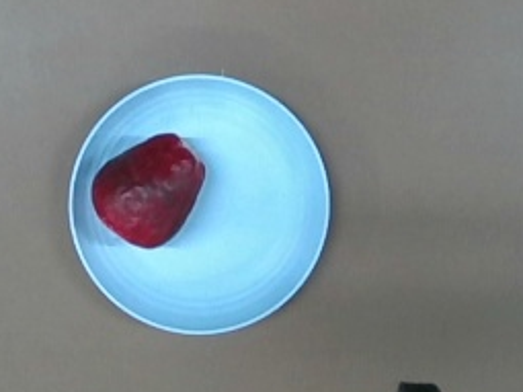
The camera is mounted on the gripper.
(1) Before I pick it up, is the light blue plate at (249, 245) wider than 400 millimeters?
Options: Yes | No
Solution: No
(2) please estimate depth for the light blue plate at (249, 245)
Options: 60 millimeters | 131 millimeters | 621 millimeters | 285 millimeters
Solution: 621 millimeters
